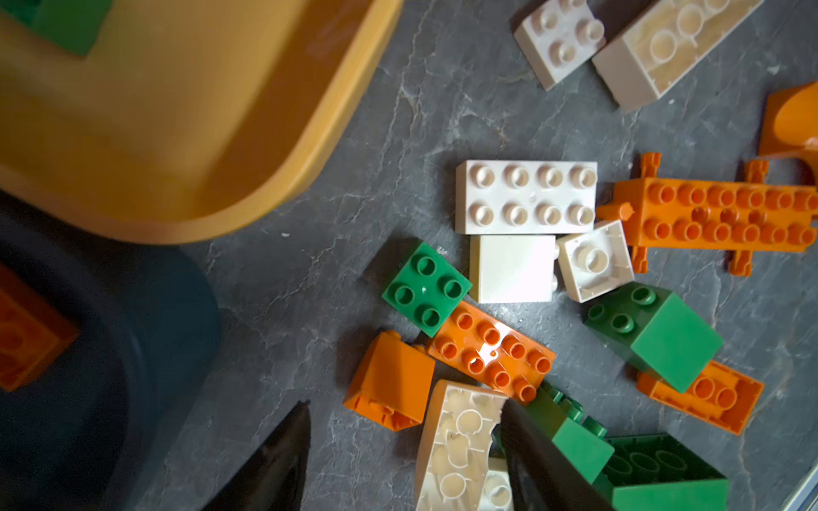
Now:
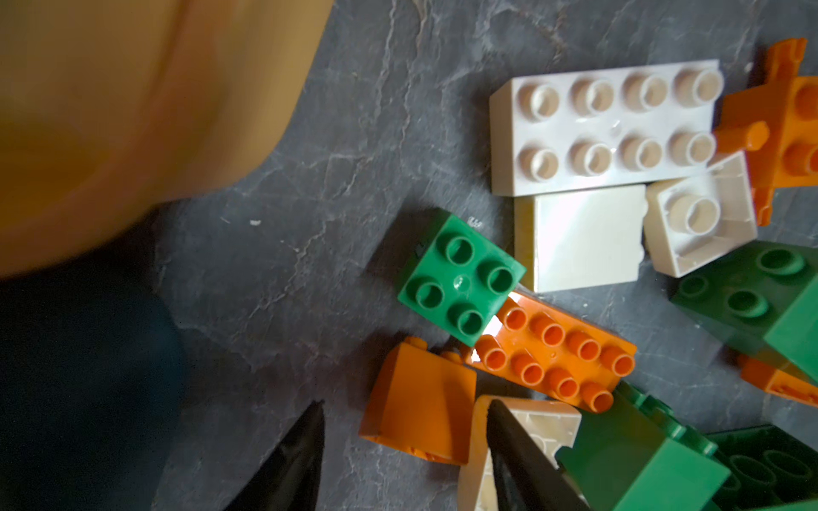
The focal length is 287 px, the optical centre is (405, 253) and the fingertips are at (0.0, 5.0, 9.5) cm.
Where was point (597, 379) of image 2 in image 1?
[526, 375]
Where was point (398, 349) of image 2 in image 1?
[378, 337]
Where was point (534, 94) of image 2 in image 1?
[479, 171]
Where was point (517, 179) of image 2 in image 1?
[467, 223]
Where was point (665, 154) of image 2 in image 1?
[564, 216]
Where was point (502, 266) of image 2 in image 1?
[455, 280]
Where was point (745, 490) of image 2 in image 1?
[635, 474]
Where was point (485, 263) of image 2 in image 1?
[444, 277]
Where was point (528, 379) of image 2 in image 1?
[473, 369]
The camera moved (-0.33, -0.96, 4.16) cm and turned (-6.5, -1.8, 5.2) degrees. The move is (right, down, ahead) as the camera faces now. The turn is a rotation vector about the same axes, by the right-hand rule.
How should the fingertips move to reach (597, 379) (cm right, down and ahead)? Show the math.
Same point in image 1: (526, 375)
Lens distortion: small
Without the rotation = (526, 375) rotated by (6.5, 1.8, -5.2) degrees = (541, 328)
Disparity in x = 541 − 597 = -56 px
Pixels from centre = 541 − 405 = 136 px
Depth = (focal length × move right − pixels from centre × move ahead) / disparity = (287 × (-0.33) − 136 × 4.16) / (-56) = (-94.71 − 565.76) / (-56) = -660.47 / (-56) = 11.8 cm
Right of the camera ≈ 7.9 cm
Down from the camera ≈ 4.9 cm
Offset = (right, down, depth) − fingertips = (7.9, 4.9, 11.8) − (0.0, 5.0, 9.5) = (7.9, -0.1, 2.3) cm
Between the fingers? no
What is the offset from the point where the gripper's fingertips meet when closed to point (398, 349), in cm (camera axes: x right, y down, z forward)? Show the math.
Same point in image 1: (378, 337)
Lens distortion: small
Without the rotation = (378, 337) rotated by (6.5, 1.8, -5.2) degrees = (394, 304)
Disparity in y = 304 − 349 = -45 px
Pixels from centre = 304 − 253 = 51 px
Depth = (focal length × move down − pixels from centre × move ahead) / disparity = (287 × (-0.96) − 51 × 4.16) / (-45) = (-275.52 − 212.16) / (-45) = -487.68 / (-45) = 10.8 cm
Right of the camera ≈ -0.3 cm
Down from the camera ≈ 3.4 cm
Offset = (right, down, depth) − fingertips = (-0.3, 3.4, 10.8) − (0.0, 5.0, 9.5) = (-0.3, -1.6, 1.3) cm
Between the fingers? no
